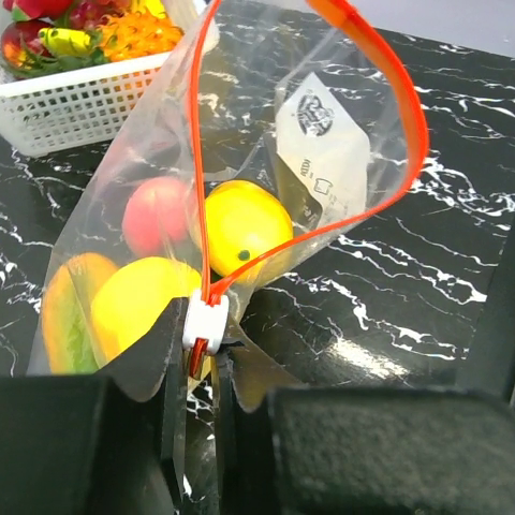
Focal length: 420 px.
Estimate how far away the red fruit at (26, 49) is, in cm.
46.5
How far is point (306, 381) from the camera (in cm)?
30.0
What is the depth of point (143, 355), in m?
0.095
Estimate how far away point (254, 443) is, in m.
0.048
